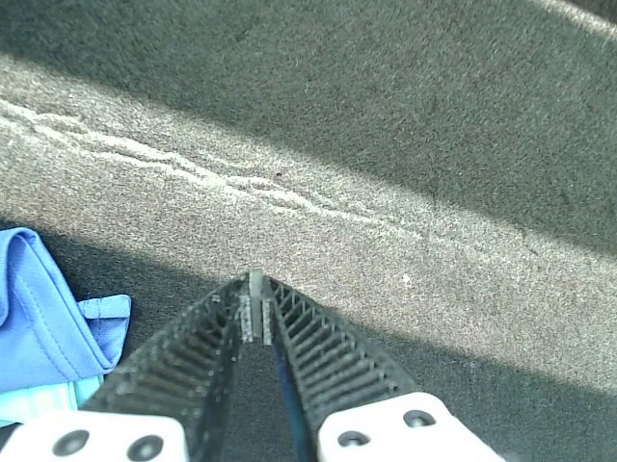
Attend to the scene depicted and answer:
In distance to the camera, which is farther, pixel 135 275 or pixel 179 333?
pixel 135 275

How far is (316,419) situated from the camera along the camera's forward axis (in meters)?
0.081

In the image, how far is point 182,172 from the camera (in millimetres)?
201

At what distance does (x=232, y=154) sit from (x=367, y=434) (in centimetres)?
15.0

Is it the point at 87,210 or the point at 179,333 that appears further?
the point at 87,210

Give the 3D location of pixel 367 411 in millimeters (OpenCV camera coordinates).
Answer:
(13, 34, 79)

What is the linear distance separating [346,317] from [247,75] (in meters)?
0.129

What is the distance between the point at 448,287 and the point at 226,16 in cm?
16.8

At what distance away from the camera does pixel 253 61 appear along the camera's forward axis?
7.55 inches

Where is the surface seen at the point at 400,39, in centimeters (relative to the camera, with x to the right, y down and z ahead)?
(4.6, -8.2, 19.5)

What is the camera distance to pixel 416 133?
20.6 centimetres

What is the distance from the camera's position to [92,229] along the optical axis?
0.204 meters

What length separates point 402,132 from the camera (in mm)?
206

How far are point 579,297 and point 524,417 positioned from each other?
0.251ft

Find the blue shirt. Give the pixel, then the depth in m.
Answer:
(43, 309), 0.185 m

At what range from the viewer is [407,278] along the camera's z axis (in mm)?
226

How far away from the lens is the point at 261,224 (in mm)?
212
